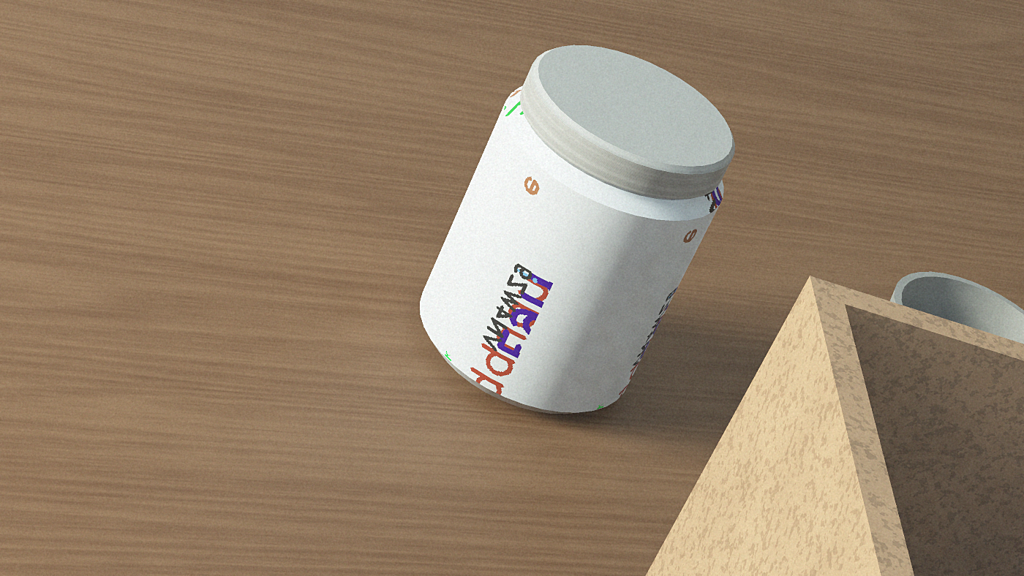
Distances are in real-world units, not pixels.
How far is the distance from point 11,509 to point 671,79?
29.8cm

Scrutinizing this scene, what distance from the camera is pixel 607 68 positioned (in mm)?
821

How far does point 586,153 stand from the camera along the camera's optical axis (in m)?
0.776

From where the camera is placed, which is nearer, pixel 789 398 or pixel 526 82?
pixel 789 398

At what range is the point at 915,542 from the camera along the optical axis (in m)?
0.563

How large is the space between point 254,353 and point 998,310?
286 millimetres

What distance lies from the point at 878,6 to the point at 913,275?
48.5 centimetres

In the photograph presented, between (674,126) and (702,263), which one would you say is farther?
(702,263)

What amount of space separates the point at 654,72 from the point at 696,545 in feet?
1.050

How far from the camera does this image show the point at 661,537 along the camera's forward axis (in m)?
0.802

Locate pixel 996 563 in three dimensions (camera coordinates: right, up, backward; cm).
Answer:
(12.4, -7.0, -56.8)

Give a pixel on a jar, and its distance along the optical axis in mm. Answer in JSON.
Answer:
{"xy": [576, 229], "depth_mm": 786}

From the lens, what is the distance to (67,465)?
714 millimetres

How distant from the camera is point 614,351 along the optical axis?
0.821 metres

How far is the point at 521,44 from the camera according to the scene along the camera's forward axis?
1083 mm

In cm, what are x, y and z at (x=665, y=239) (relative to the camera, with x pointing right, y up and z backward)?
(5.5, 1.7, -79.3)

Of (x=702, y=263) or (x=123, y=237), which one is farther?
(x=702, y=263)

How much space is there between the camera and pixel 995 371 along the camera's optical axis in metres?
0.534
